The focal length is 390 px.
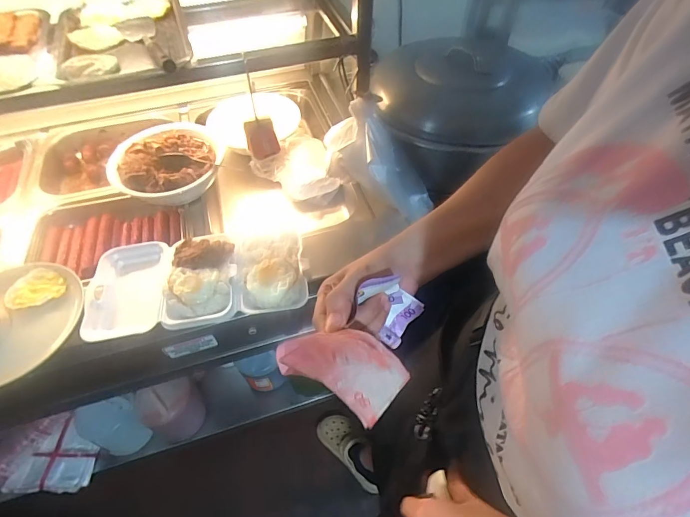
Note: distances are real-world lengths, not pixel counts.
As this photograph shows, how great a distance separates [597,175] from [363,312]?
8.07 inches

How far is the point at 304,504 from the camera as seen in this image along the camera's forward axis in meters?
1.172

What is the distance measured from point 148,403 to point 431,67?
105.1 centimetres

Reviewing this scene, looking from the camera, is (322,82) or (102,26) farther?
(322,82)

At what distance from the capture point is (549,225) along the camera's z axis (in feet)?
0.739

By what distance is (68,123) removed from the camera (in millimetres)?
937

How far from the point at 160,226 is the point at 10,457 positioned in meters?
0.807

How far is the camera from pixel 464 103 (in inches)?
30.29

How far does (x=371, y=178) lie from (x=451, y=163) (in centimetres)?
17.2

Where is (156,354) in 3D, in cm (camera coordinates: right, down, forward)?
(-35.1, 17.9, 72.7)

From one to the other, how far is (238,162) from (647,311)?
2.762 ft

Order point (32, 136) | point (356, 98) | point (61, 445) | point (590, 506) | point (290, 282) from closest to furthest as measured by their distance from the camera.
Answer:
1. point (590, 506)
2. point (290, 282)
3. point (356, 98)
4. point (32, 136)
5. point (61, 445)

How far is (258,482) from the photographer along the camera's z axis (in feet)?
3.868

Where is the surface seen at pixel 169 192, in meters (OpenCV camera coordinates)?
(-0.323, -0.122, 0.718)

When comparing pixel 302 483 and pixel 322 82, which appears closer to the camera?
pixel 322 82

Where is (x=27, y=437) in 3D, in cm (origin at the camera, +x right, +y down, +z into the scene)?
(-83.9, 47.4, 103.2)

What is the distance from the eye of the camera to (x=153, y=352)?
28.24 inches

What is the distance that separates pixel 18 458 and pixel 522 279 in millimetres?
1360

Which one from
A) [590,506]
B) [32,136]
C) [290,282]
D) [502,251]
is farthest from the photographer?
[32,136]

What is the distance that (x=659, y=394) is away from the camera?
0.158 metres

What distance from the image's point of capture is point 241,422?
1.166 metres

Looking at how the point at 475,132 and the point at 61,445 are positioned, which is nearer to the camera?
the point at 475,132

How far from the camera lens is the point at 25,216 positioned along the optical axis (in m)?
0.808
